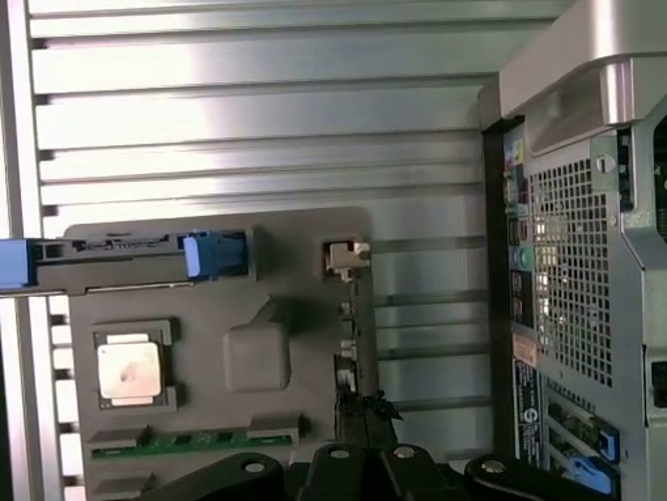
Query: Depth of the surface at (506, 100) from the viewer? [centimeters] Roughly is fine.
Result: Approximately 31 centimeters
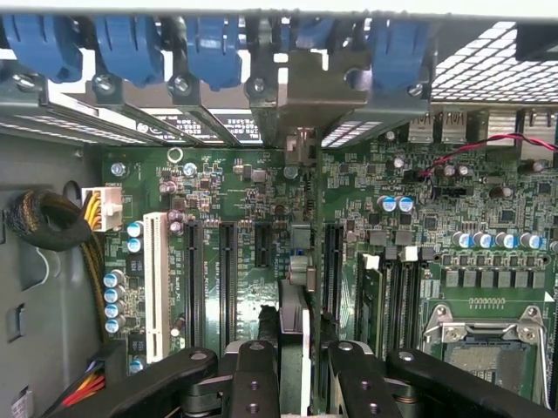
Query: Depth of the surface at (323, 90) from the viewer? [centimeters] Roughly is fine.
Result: Approximately 9 centimeters
